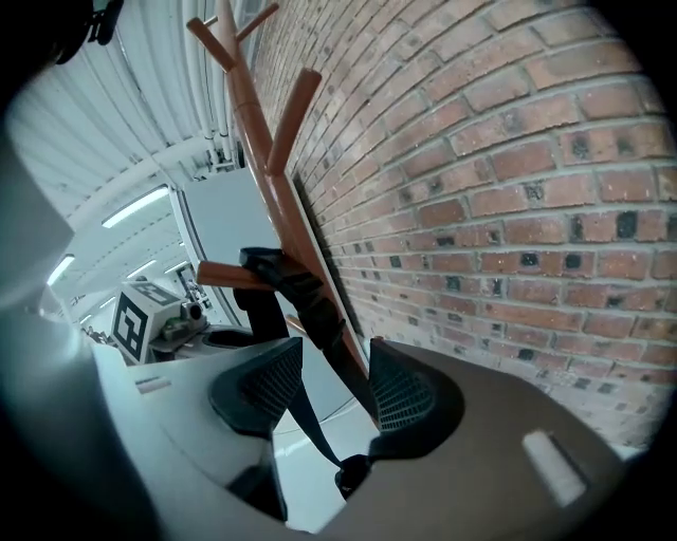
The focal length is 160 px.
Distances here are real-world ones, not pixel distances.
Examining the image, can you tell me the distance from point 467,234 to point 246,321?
0.795 meters

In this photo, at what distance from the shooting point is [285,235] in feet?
0.477

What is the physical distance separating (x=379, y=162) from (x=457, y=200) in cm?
21.8

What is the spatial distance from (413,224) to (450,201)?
0.113m

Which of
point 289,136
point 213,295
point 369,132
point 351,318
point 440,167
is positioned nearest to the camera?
point 289,136

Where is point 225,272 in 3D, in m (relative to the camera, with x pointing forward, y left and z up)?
(0.101, 0.082, -0.004)

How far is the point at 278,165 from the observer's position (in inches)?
4.88

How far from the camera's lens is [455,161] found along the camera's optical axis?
0.223 meters

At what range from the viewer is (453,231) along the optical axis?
295 millimetres

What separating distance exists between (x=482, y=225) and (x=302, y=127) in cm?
73.4

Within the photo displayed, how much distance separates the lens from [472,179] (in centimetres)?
21.5

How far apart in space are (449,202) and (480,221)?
0.074 metres

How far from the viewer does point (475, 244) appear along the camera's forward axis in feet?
0.863

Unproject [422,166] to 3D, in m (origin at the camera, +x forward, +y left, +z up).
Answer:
(0.282, -0.178, 0.214)

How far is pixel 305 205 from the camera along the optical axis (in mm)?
859

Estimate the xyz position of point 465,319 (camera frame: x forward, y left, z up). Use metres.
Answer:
(0.343, -0.335, -0.140)

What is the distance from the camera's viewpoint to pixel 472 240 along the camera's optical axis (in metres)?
0.266

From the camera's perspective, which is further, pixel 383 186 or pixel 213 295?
pixel 213 295

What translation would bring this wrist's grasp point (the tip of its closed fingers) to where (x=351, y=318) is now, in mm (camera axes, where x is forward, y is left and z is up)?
(934, -93, -298)

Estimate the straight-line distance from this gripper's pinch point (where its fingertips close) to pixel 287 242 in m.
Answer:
0.097

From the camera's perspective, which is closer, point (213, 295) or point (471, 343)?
point (471, 343)

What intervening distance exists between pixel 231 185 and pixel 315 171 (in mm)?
371

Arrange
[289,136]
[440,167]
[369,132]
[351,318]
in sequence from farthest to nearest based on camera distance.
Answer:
1. [351,318]
2. [369,132]
3. [440,167]
4. [289,136]

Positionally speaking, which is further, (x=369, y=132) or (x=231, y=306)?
(x=231, y=306)

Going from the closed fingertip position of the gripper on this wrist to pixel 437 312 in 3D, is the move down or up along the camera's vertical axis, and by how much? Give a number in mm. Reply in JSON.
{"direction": "down", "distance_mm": 83}

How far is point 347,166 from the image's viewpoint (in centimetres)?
46.2

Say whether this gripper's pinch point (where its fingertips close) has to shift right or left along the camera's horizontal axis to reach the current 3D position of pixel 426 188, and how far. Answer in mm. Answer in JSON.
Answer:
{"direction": "right", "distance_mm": 198}
